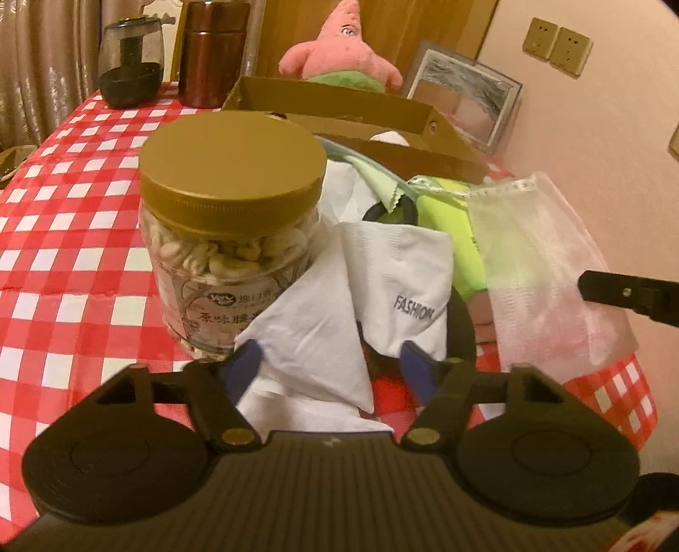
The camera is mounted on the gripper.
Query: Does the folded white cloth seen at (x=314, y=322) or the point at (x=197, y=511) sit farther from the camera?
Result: The folded white cloth seen at (x=314, y=322).
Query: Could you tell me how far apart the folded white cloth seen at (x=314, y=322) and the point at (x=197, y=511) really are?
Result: 4.7 in.
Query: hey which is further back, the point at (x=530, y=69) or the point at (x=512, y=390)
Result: The point at (x=530, y=69).
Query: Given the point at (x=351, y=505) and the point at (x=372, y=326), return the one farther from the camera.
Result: The point at (x=372, y=326).
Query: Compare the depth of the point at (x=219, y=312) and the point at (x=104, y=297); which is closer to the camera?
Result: The point at (x=219, y=312).
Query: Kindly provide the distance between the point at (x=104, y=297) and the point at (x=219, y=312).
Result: 5.3 in.
